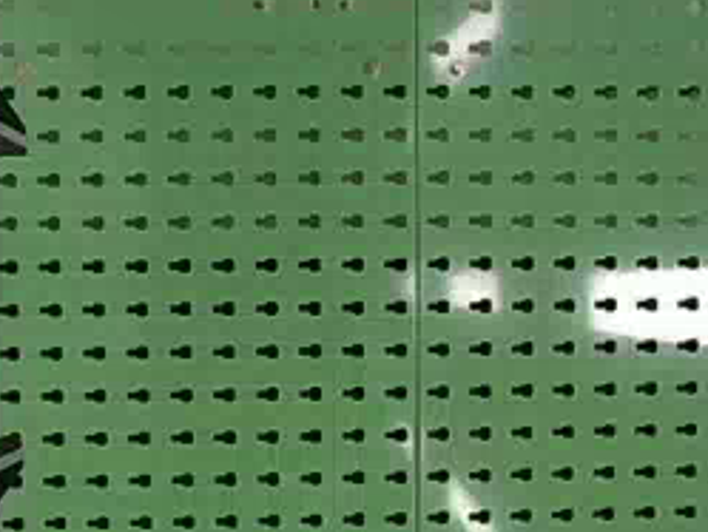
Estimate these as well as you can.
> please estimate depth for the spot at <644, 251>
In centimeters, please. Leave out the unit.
76.7
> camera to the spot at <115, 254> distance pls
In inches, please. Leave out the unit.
26.9
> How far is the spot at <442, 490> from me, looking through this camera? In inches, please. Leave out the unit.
28.7
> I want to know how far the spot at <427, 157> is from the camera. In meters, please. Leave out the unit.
0.735
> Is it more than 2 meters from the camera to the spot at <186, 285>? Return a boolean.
False
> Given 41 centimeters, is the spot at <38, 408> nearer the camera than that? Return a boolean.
False
